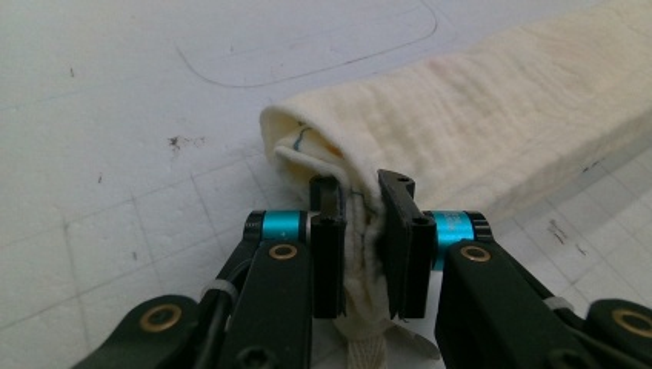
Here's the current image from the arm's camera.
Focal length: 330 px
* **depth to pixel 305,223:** 8.1 cm
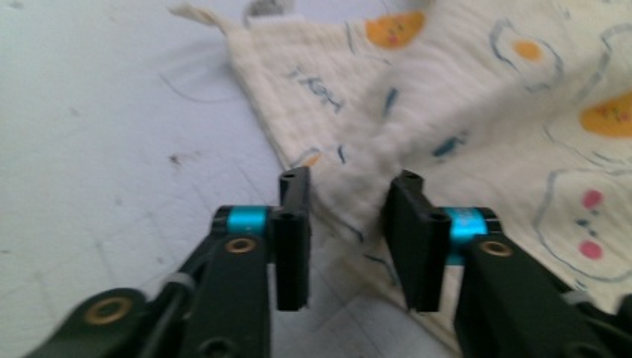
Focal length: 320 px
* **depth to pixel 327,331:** 11.0 cm
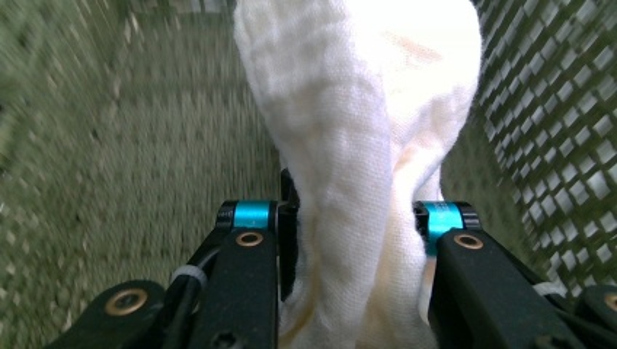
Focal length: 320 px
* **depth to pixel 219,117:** 21.0 cm
